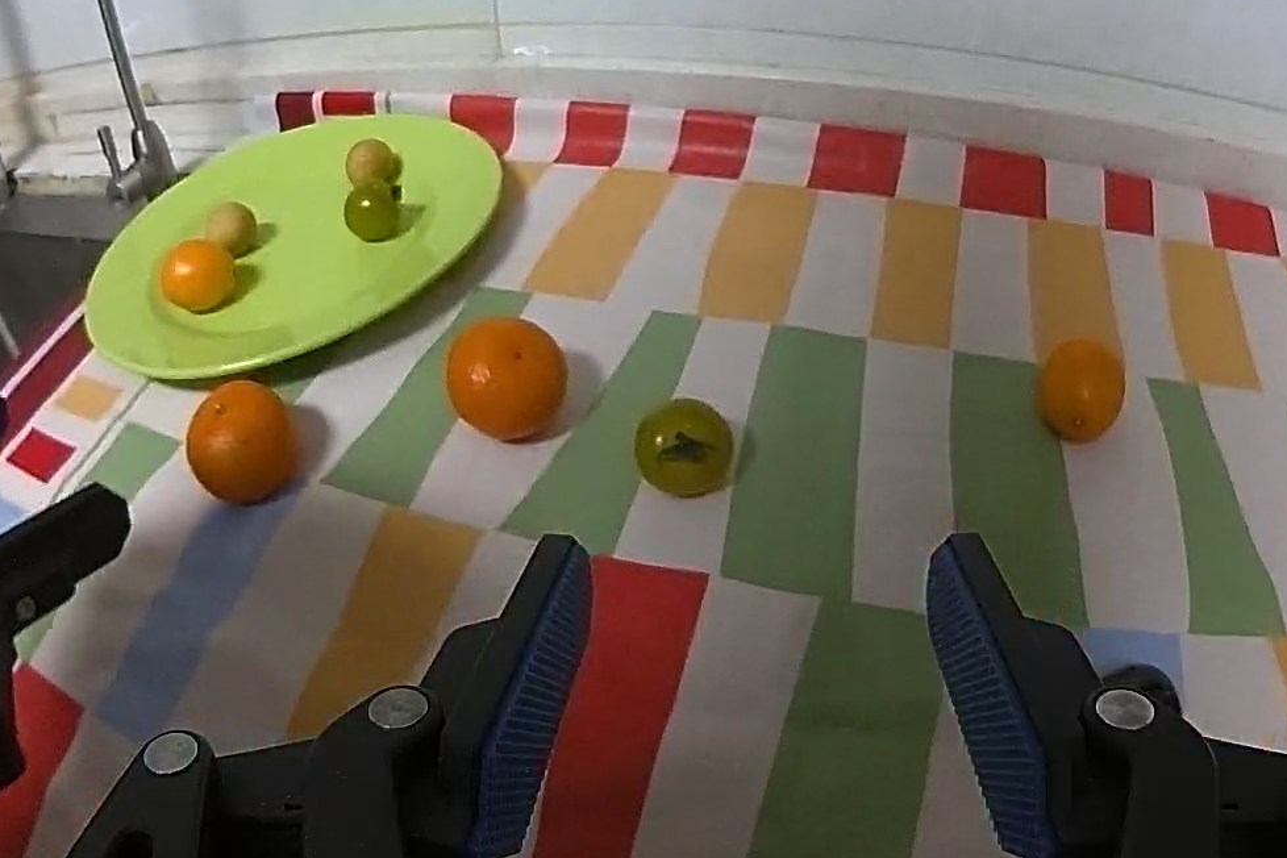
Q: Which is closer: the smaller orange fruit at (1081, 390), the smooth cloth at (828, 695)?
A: smooth cloth
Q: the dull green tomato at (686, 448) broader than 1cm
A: Yep
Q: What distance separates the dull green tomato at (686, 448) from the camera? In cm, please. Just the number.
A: 23.2
